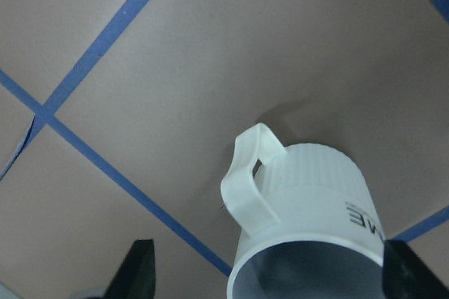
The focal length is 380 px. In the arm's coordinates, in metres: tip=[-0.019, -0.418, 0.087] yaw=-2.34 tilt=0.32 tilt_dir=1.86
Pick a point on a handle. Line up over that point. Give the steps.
Handle: at (250, 182)
Spot straight below the gripper: (268, 230)
Gap right in the image ≈ -0.008 m
Gap up in the image ≈ 0.020 m
Image right, in the arm's axes = (cos(yaw), sin(yaw)) = (cos(-2.34), sin(-2.34)) = (-0.696, -0.718)
Image up, in the arm's axes = (-sin(yaw), cos(yaw)) = (0.718, -0.696)
Move = gap right * image right + gap up * image up = -0.008 * (-0.696, -0.718) + 0.020 * (0.718, -0.696) = (0.020, -0.008) m
Goal = tip + move = (-0.019, -0.418) + (0.020, -0.008) = (0.001, -0.426) m
Distance to move = sqrt(0.020^2 + (-0.008)^2) = 0.022 m
Lined up to begin with (within 0.02 m)? 0.022 >= 0.02, so no
